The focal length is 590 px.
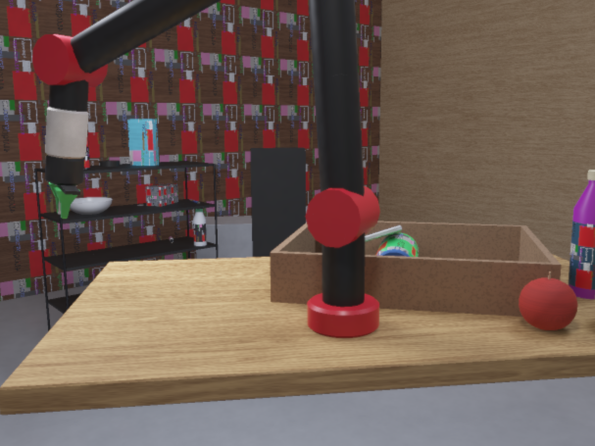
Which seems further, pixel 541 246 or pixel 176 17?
pixel 541 246

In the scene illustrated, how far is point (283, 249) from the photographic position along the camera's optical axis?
2.933 feet

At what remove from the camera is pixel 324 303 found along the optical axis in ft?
2.44

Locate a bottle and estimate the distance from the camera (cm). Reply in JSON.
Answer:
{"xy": [593, 236], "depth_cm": 85.0}

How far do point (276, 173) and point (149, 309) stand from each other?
4.566 feet

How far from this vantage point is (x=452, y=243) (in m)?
1.08

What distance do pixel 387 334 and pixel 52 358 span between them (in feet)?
1.29

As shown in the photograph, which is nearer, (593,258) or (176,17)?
(176,17)

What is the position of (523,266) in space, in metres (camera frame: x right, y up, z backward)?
(0.304, -0.058, -0.780)

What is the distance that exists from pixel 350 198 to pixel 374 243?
0.44m

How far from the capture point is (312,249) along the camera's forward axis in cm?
111.2

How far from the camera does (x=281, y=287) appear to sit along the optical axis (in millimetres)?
862

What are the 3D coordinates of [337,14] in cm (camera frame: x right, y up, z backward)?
(4.7, 24.1, -67.8)

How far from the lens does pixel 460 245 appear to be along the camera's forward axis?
107.9 centimetres

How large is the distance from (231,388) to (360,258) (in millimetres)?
223

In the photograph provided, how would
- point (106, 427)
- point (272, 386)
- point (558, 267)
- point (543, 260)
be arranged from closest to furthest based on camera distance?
1. point (272, 386)
2. point (558, 267)
3. point (543, 260)
4. point (106, 427)

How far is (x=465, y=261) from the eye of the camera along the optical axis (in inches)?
31.36

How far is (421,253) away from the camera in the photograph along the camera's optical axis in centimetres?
109.8
